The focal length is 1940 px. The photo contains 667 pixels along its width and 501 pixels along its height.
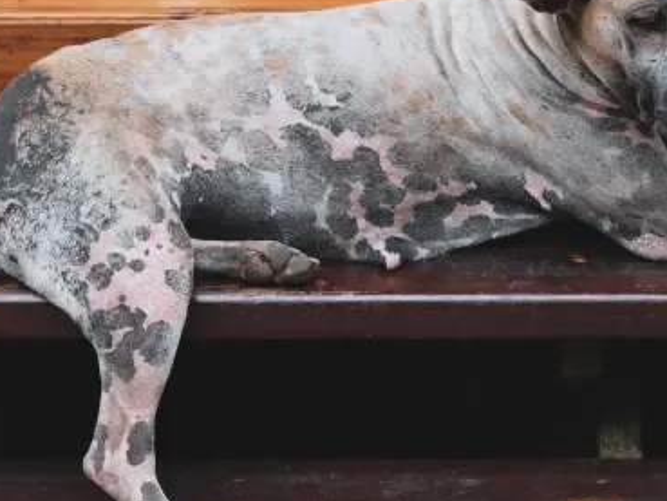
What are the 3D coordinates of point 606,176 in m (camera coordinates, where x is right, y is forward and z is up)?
(0.29, 2.05, 0.08)

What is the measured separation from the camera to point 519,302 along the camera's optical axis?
6.71 ft

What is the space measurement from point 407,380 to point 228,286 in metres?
0.43

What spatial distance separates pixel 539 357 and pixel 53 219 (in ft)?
2.24

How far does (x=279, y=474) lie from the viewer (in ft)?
6.87

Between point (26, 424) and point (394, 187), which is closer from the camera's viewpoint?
point (394, 187)

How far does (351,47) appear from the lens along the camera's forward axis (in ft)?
6.87

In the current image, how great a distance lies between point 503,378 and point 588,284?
0.36 m

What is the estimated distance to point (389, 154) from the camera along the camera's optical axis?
2.07 metres

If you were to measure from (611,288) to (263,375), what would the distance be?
1.82ft

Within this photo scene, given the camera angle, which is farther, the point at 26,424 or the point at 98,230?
the point at 26,424

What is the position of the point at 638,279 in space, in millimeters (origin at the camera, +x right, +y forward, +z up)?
(328, 2071, -31)

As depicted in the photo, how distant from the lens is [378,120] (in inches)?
81.3

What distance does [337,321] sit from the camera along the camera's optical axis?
6.76 ft

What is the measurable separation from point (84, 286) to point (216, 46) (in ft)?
1.03

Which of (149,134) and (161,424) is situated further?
(161,424)

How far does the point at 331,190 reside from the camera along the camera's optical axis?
2.08m

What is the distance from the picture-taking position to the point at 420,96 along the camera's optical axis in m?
2.07

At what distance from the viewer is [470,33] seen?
6.81 ft

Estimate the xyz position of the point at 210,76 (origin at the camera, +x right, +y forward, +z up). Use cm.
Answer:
(-13, 209, 19)

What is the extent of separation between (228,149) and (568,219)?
403 mm
